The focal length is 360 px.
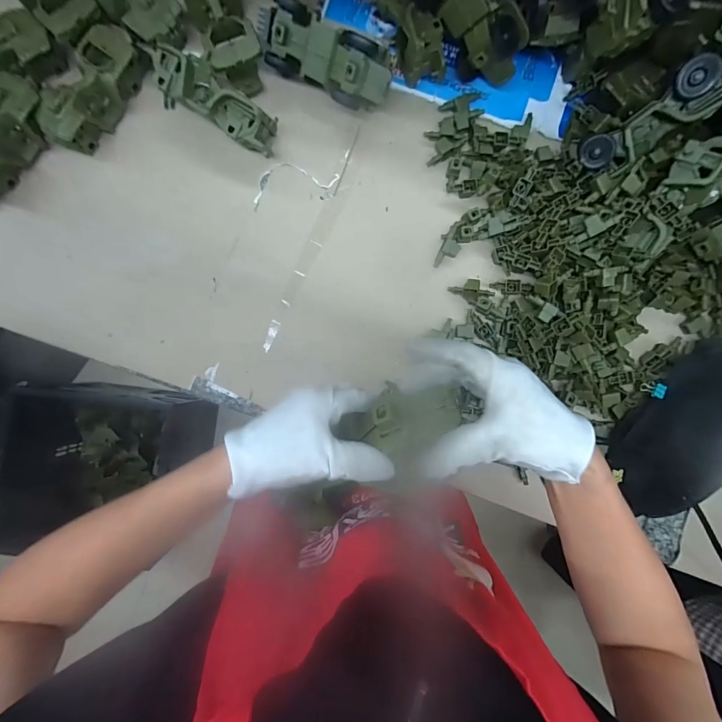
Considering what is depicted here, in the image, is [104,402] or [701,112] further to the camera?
[104,402]

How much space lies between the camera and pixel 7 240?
543mm

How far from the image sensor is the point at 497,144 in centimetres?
55.0

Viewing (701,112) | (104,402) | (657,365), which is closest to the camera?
(701,112)

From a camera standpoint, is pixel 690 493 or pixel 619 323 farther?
pixel 619 323

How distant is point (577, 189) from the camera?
0.52m

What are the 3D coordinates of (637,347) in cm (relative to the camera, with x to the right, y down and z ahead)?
(44.1, -2.1, 57.1)

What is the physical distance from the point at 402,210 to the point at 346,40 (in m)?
0.23

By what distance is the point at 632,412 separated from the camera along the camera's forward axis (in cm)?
52.4

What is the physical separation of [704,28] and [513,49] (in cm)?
21.8

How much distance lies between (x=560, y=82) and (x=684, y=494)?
0.63 m

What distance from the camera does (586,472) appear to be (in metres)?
0.26

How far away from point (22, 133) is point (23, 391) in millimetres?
636

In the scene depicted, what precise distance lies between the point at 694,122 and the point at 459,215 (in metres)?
0.30

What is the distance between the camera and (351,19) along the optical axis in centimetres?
56.8

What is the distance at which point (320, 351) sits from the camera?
0.58m

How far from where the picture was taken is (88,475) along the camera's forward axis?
3.408ft

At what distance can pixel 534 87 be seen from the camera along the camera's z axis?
573mm

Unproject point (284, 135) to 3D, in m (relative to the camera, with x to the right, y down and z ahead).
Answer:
(-0.119, -0.351, 0.556)

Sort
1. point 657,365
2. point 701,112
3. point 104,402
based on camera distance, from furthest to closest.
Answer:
point 104,402
point 657,365
point 701,112

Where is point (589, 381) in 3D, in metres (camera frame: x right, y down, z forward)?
(0.324, 0.030, 0.508)

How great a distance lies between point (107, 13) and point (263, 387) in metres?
0.60
